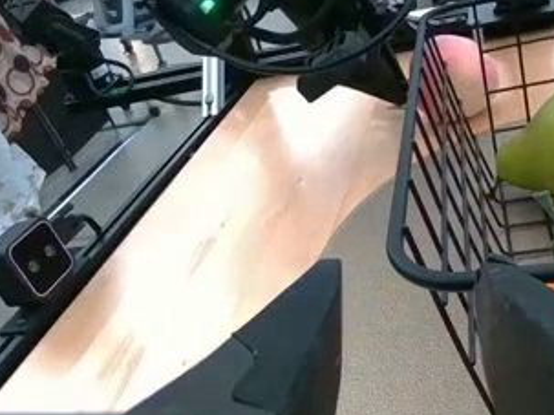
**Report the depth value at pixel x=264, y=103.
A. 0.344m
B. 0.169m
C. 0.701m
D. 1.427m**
C

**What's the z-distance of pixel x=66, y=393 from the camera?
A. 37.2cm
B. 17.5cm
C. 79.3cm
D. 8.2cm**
A

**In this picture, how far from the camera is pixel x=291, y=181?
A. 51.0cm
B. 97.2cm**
A

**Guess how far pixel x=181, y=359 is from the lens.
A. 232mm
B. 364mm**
B

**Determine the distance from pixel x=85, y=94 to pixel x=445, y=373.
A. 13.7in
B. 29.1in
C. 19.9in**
B

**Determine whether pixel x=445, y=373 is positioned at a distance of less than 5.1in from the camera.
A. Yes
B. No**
B

